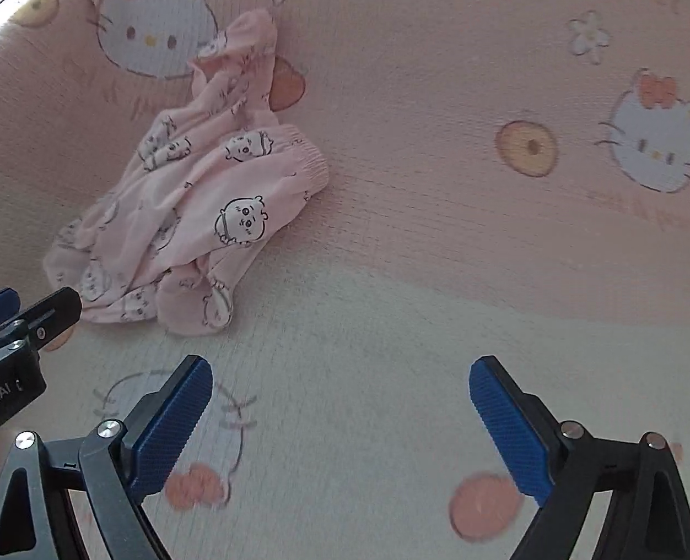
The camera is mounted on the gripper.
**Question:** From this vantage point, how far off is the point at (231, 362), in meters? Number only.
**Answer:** 0.231

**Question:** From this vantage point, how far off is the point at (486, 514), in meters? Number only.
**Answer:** 0.178

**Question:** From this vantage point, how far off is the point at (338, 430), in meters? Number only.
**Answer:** 0.210

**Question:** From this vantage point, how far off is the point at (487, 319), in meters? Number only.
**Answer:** 0.238

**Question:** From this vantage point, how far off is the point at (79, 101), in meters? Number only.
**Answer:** 0.250

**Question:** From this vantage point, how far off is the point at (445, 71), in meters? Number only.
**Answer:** 0.292

